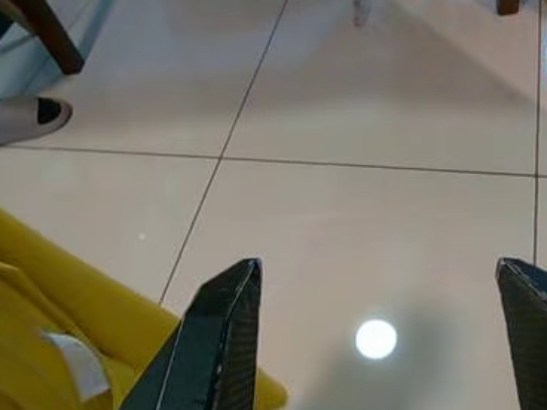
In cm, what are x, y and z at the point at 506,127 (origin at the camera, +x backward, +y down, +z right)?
(-98.8, -13.1, 39.0)

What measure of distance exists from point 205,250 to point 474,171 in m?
0.454

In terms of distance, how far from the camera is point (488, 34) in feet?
3.733

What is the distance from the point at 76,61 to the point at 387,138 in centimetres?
77.6

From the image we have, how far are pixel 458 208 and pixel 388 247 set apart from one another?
0.126 metres

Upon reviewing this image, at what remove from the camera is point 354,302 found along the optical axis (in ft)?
2.862

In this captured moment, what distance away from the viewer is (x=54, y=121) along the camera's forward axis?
1.306 m

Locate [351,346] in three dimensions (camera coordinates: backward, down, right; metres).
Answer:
(-0.836, 0.197, 0.108)

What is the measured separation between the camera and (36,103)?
1307mm

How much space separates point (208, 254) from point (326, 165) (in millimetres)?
249

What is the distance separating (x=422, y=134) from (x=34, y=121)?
2.610 ft

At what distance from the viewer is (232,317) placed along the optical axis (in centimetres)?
9.4

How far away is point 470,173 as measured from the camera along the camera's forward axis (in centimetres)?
95.1

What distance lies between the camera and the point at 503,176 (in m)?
0.931

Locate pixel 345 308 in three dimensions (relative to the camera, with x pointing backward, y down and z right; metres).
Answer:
(-0.872, 0.149, 0.104)

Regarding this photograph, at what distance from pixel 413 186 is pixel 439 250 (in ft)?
0.423

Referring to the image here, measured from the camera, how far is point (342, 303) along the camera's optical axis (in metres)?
0.876

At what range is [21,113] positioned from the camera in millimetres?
1292
